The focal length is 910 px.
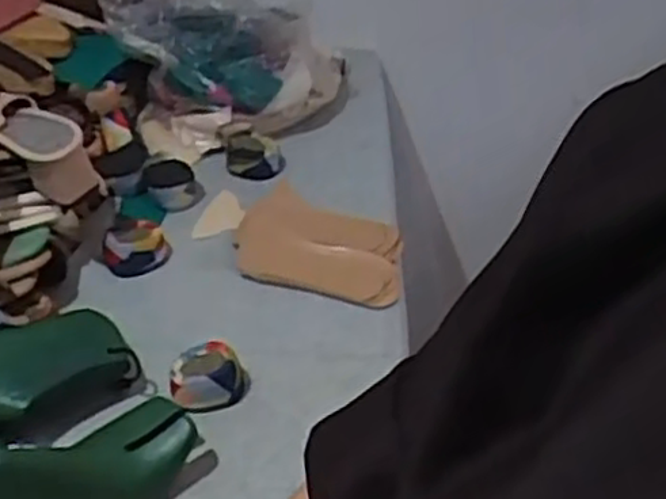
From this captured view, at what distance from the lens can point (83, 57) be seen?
1040mm

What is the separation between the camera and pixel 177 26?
3.199 feet

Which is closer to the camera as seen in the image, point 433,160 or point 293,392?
point 293,392

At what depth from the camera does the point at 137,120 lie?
109.3cm

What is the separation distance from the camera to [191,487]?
70.1cm

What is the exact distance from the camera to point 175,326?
0.82 meters

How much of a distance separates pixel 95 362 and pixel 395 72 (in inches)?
25.95

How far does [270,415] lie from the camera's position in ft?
2.48

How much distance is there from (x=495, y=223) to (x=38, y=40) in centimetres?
78.1

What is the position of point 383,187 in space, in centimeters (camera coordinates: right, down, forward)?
(5.8, -7.2, 106.1)

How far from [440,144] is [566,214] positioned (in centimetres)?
110.0

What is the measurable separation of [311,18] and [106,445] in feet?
1.83

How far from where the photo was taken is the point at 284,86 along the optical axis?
1.02m

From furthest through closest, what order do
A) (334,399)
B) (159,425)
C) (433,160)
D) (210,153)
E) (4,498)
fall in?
(433,160)
(210,153)
(334,399)
(159,425)
(4,498)

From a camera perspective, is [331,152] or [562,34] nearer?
[331,152]

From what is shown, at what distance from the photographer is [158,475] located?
69.2cm

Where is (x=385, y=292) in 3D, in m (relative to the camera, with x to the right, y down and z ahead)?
(0.050, 0.040, 0.859)

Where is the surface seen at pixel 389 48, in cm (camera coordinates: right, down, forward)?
(7.5, -26.6, 120.5)

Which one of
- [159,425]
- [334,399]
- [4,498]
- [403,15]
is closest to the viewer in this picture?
[4,498]

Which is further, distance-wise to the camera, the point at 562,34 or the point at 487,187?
the point at 487,187

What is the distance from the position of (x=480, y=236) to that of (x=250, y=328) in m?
0.72

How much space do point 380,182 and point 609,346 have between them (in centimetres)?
79.3

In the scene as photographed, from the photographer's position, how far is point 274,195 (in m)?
0.97
